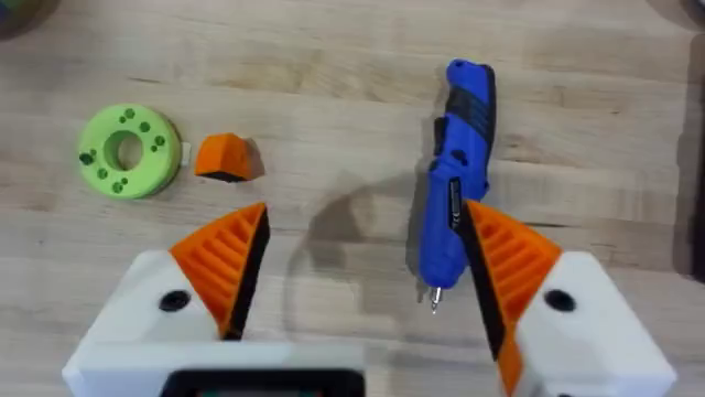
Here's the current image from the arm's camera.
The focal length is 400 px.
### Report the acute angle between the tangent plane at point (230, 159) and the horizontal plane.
Around 87 deg

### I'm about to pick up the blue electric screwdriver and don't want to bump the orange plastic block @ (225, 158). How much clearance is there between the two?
Around 157mm

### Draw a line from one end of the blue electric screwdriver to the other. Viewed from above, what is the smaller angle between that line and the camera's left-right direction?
Around 82 deg

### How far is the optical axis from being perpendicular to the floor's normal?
Around 88 deg

